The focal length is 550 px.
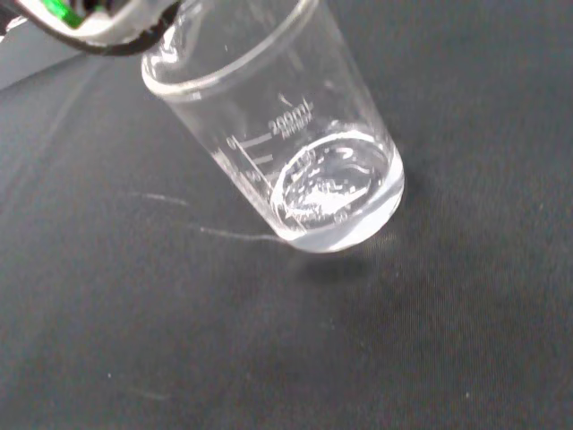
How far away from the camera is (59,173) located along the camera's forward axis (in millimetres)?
399

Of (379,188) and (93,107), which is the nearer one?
(379,188)

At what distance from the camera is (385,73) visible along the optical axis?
0.29 m

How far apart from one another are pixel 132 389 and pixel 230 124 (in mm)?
129

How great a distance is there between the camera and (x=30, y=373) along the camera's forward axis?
27.9 centimetres

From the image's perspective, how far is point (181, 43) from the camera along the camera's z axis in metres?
0.21

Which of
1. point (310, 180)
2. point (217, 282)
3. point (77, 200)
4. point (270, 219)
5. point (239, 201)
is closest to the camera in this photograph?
point (310, 180)

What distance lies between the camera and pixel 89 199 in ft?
1.17

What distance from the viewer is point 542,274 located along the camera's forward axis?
0.603 feet

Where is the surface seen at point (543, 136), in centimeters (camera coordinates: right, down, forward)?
(10.0, -3.1, 21.7)

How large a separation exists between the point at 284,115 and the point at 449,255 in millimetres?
81

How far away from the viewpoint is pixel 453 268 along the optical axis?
0.20 meters

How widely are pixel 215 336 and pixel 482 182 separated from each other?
0.417 ft

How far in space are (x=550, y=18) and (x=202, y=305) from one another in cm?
20.8

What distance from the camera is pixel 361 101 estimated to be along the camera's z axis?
209 mm

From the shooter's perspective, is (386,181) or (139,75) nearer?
(386,181)

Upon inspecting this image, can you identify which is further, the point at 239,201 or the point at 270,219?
the point at 239,201

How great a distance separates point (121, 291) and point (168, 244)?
3.4 centimetres

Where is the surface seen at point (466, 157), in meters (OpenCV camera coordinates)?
(0.074, -0.025, 0.229)

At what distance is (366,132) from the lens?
0.21 m

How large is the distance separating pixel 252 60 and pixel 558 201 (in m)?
0.12

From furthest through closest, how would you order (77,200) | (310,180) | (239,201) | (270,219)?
(77,200), (239,201), (270,219), (310,180)

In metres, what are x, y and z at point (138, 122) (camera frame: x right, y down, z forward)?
(-0.106, -0.066, 0.388)
